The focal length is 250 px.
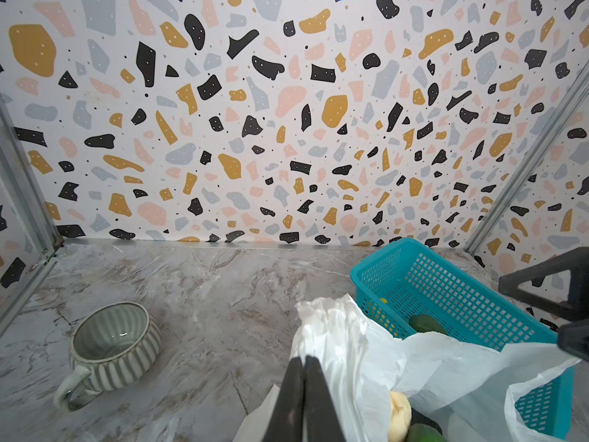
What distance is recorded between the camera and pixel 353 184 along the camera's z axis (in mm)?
655

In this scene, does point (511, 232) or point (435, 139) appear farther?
point (511, 232)

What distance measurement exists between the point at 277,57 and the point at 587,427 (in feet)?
2.802

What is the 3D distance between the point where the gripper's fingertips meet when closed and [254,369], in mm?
362

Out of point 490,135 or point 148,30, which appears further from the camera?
point 490,135

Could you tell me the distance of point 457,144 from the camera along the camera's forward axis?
650 mm

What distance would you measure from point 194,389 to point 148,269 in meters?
0.264

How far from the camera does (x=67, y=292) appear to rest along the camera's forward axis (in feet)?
1.508

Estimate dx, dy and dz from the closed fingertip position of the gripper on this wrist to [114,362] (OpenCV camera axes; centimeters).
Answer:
(-22.7, 10.9, 22.2)

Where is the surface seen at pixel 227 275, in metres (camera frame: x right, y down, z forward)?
(-0.146, 0.114, 0.553)

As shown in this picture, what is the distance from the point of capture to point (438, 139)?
0.631m

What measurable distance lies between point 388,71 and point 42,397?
29.89 inches

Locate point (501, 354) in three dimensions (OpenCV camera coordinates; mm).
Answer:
(222, 133, 247)

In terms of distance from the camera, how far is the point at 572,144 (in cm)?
62.9

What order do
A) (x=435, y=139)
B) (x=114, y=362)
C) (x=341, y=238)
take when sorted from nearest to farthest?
(x=114, y=362) < (x=435, y=139) < (x=341, y=238)

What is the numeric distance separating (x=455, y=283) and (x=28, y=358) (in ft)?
2.514

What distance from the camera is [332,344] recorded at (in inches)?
4.09

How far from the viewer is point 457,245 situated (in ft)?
2.838

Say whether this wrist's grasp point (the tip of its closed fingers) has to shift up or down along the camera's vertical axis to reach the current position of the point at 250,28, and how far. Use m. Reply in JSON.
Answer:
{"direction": "up", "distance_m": 0.364}

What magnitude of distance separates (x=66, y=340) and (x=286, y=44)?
1.925ft

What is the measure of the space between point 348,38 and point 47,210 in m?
0.681

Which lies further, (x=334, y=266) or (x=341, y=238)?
(x=341, y=238)

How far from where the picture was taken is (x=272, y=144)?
56.1 centimetres

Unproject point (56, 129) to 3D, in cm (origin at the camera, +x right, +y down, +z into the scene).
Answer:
(-41.8, -15.0, 47.0)

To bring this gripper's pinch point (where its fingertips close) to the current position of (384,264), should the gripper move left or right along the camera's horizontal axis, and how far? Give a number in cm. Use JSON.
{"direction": "right", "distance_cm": 20.1}

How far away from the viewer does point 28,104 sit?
44.5cm

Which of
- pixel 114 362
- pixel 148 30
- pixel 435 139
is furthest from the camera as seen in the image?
pixel 435 139
